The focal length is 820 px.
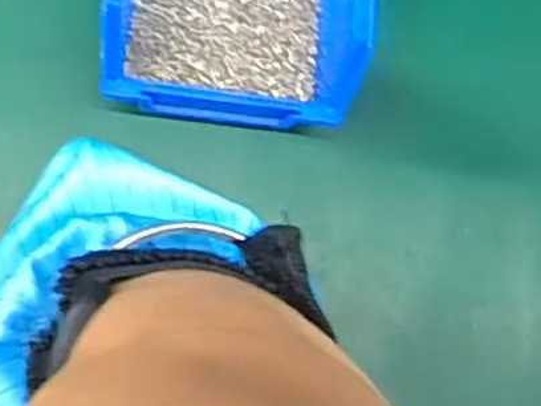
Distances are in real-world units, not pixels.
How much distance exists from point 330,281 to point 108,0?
16.8 centimetres

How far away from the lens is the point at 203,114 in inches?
14.14

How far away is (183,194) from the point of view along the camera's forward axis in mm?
231

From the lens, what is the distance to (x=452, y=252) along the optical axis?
1.333 ft

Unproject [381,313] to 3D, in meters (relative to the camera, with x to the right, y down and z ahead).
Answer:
(0.052, 0.052, 0.400)

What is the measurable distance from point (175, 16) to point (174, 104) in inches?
1.69

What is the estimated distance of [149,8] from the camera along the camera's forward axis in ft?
1.21

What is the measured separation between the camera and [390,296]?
40.1cm

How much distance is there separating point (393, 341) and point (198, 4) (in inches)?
7.21

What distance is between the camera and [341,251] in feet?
1.30

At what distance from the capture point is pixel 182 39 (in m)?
0.36

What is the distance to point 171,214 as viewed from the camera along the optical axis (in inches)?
8.98

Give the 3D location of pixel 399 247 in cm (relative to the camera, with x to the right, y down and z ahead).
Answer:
(6.1, 2.1, 40.2)

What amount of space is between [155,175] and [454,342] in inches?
9.05

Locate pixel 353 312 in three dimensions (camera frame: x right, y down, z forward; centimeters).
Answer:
(3.8, 5.1, 39.7)

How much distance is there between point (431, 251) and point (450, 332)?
4.0 cm

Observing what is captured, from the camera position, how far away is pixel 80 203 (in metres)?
0.21
